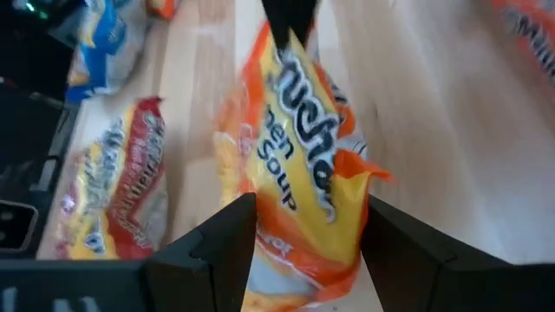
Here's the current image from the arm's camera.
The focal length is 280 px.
How far must the jaws travel forward to reach the level of the wrapper seen at x=113, y=221? (Unit: centimeters) Digits only.
Answer:
3.8
Looking through the wrist camera, do I go up or down to face the blue Maruchan noodle packet seen at x=108, y=48 head-on?
Answer:
up
Give me the range from the camera to the blue Maruchan noodle packet seen at x=108, y=48. (Unit: centimeters) Digits only.
Answer:
26.7
Before grasping the blue Maruchan noodle packet seen at x=108, y=48, should you move the gripper right? Reply YES or NO.
Answer:
NO
